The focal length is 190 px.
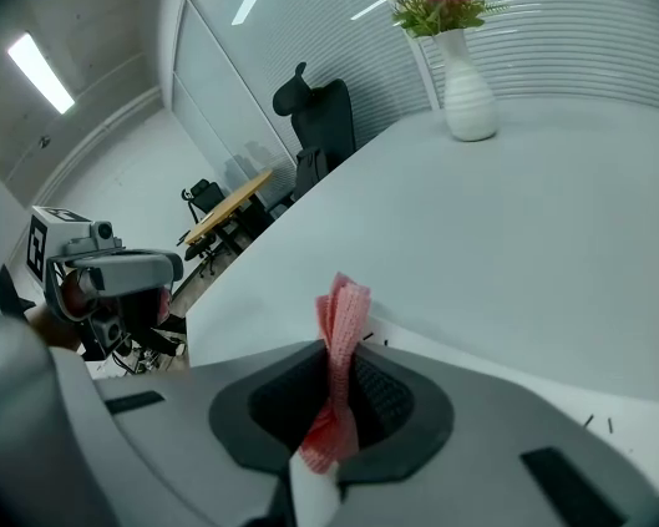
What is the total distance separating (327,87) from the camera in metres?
0.62

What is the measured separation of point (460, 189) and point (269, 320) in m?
0.30

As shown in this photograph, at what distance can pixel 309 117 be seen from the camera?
816 mm

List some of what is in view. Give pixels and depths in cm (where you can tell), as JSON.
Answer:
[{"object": "cloth", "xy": [341, 333], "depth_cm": 9.4}, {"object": "strip", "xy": [545, 386]}]

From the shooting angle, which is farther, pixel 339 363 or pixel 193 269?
pixel 193 269

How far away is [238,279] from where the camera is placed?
0.34 m

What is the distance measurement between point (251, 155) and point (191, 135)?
6.152ft

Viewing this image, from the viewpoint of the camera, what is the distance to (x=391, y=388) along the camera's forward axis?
68 millimetres

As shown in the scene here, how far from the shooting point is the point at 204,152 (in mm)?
2513

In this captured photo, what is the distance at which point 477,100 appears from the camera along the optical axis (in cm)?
19.6

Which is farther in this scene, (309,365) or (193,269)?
(193,269)

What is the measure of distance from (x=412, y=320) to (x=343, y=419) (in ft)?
0.29

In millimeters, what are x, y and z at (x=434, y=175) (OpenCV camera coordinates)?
(169, -142, 258)

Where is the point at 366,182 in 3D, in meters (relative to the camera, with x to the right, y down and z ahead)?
(0.075, -0.164, 0.353)

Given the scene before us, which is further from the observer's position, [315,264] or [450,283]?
[315,264]

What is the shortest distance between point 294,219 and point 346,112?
0.60m

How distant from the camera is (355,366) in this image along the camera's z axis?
94 mm

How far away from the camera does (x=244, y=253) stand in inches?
16.38
